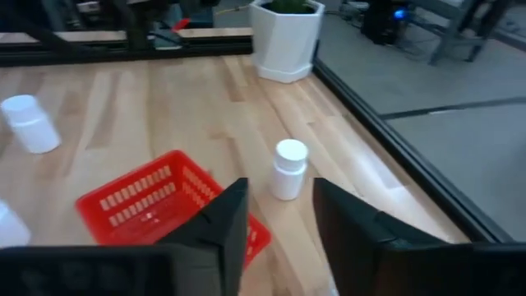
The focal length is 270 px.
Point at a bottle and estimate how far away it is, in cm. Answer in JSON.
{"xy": [291, 149], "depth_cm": 30.4}
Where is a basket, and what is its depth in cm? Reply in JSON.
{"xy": [168, 188], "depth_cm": 31.5}
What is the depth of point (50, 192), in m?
0.315
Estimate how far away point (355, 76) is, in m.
2.573
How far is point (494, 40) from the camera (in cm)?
375.2
